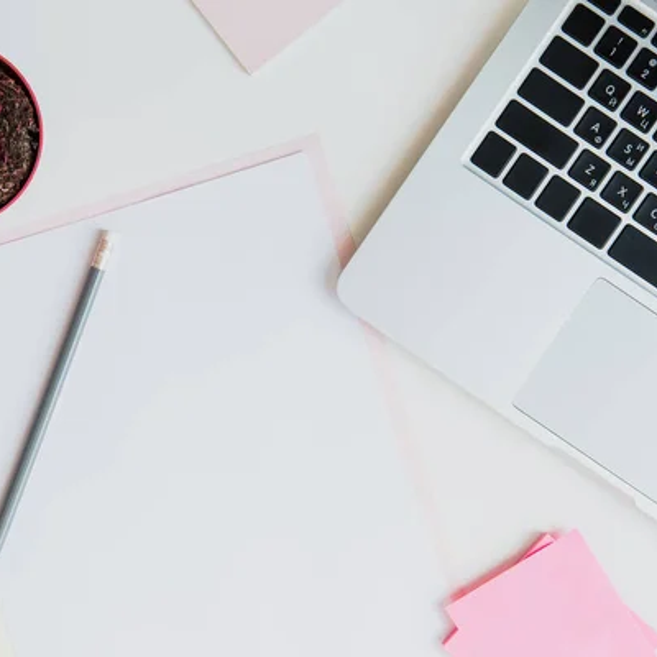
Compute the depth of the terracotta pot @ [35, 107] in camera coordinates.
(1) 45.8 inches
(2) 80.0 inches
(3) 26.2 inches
3
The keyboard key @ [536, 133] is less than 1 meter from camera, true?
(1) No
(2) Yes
2
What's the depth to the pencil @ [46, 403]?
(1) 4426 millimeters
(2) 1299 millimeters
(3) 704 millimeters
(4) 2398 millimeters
3
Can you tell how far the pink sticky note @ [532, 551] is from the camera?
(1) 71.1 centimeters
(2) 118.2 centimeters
1
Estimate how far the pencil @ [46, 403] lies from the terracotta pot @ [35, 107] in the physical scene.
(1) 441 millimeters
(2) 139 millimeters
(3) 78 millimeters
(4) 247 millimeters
2
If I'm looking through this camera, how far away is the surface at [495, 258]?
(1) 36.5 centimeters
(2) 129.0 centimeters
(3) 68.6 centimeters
3
